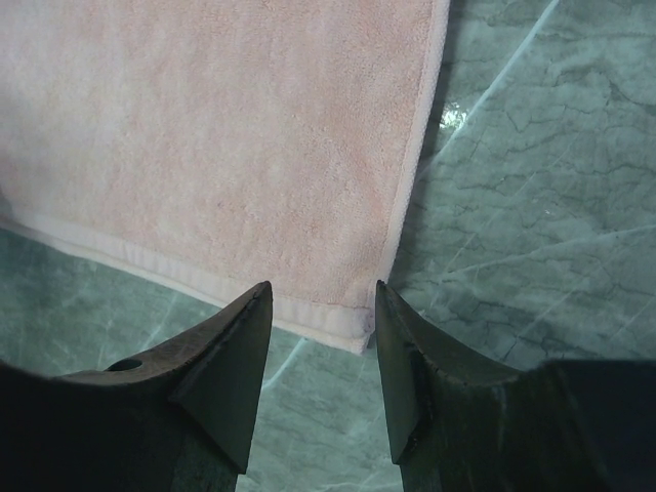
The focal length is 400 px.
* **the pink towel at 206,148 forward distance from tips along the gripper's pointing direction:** 9.6 cm.
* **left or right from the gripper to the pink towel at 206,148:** Left.
